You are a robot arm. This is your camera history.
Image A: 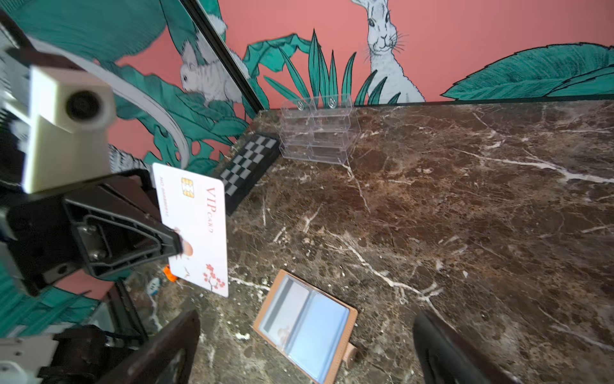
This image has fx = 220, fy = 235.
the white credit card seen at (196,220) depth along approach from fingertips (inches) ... 2.4
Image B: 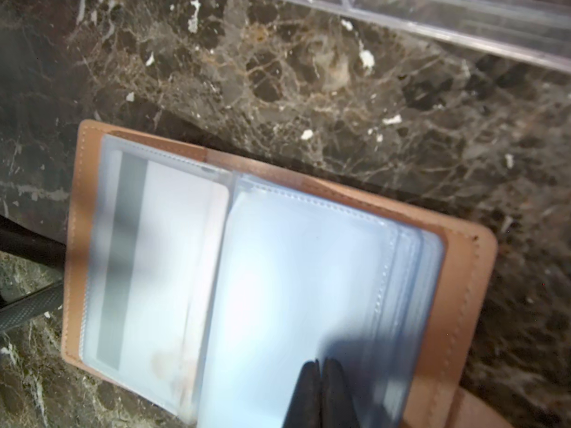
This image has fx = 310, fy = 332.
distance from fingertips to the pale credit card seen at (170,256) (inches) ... 2.7
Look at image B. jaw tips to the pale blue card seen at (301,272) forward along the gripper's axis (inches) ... 0.6
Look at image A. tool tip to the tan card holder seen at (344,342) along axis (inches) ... 4.9
